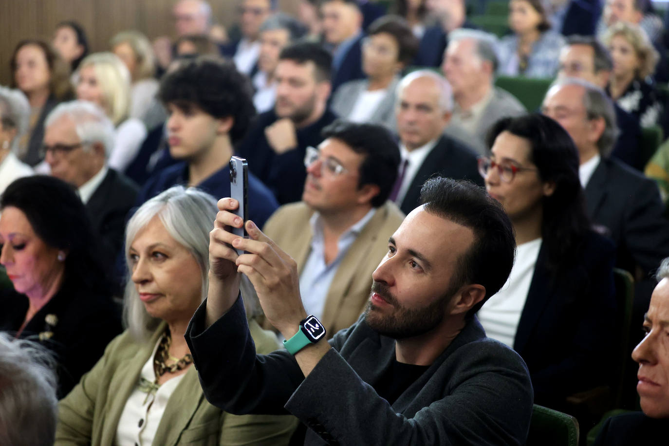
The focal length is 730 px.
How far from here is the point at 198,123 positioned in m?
3.21

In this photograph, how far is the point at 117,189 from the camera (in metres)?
3.50

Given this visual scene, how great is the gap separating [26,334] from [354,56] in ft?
14.3

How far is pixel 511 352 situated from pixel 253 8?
6659mm

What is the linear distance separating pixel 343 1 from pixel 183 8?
5.81ft

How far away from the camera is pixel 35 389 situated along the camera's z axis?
4.00 ft

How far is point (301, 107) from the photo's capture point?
4340mm

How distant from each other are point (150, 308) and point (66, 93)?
3.76 m

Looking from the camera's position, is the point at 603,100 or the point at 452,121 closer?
the point at 603,100

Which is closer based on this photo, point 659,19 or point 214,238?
point 214,238

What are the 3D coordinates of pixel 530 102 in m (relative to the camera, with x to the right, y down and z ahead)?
(1.40, -0.85, 5.19)

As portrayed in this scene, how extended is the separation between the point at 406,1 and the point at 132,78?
2.98 metres

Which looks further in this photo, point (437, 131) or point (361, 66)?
point (361, 66)

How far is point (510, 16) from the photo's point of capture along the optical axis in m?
6.51

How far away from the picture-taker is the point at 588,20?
21.6 feet

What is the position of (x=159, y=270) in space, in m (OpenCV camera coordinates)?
(-0.46, 0.12, 1.90)

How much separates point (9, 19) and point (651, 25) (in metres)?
5.28

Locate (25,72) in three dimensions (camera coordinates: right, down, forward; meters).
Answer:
(-2.18, -1.06, 5.15)

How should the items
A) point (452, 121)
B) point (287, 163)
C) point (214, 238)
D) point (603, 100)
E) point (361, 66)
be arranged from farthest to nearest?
1. point (361, 66)
2. point (452, 121)
3. point (287, 163)
4. point (603, 100)
5. point (214, 238)

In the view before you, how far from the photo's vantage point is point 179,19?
7309 mm

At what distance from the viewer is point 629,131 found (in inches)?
157

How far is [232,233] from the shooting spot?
4.20 ft

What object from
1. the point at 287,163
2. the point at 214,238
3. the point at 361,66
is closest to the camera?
the point at 214,238
